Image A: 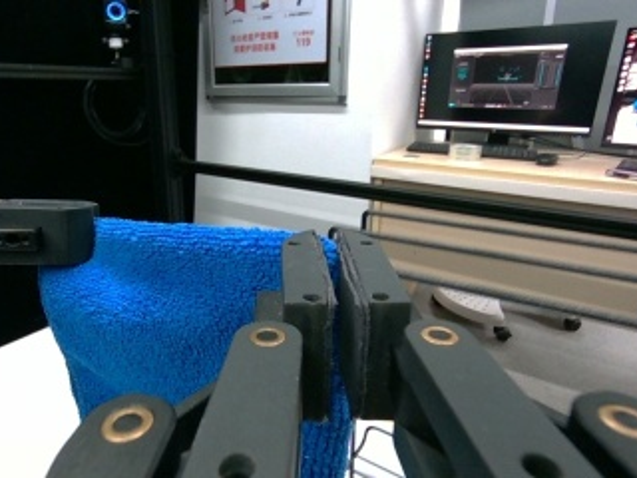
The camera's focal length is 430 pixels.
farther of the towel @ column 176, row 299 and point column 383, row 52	point column 383, row 52
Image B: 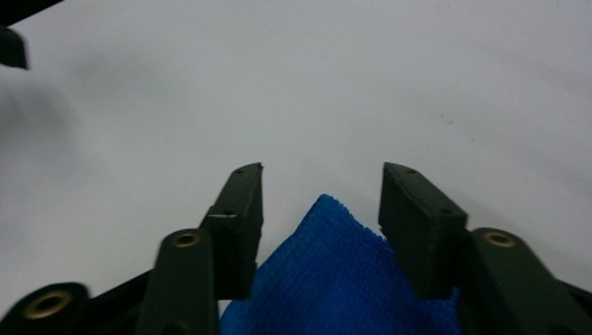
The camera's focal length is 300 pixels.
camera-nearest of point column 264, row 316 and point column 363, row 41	point column 264, row 316
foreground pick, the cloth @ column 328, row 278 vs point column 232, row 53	cloth @ column 328, row 278
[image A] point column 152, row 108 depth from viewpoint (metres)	1.52
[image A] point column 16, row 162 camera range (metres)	1.30
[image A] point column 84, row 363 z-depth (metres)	0.18
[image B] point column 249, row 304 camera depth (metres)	0.10
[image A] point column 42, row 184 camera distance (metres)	1.39
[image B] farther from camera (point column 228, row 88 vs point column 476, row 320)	point column 228, row 88
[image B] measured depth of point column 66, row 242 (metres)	0.15
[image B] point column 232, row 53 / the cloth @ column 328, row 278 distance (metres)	0.17
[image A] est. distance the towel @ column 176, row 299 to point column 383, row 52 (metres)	1.50
